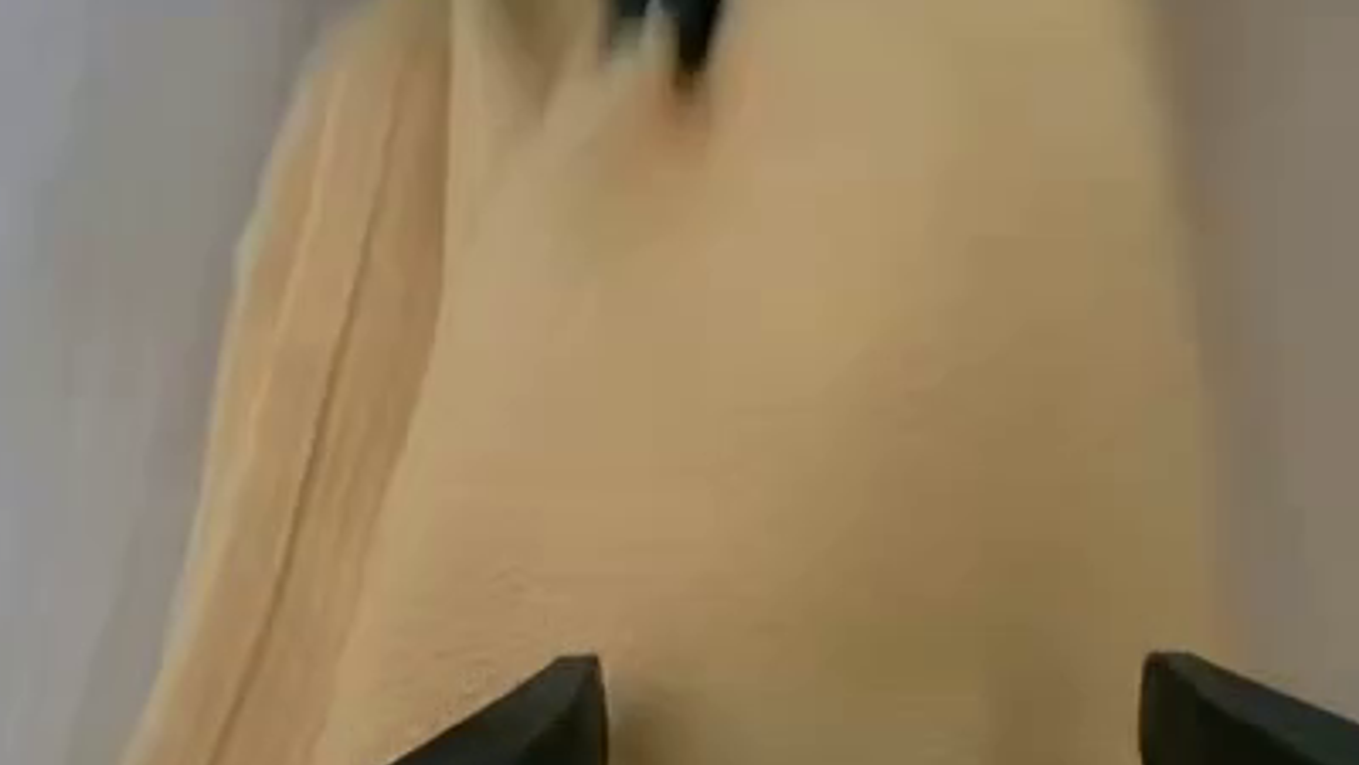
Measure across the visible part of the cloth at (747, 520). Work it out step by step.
True size ~ 16.3 cm
Endpoints: (198, 520), (1204, 520)
Apparent size = 1204 - 198 = 1006 px
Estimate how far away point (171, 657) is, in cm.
17.3
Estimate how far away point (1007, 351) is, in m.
0.17
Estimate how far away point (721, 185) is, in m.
0.18
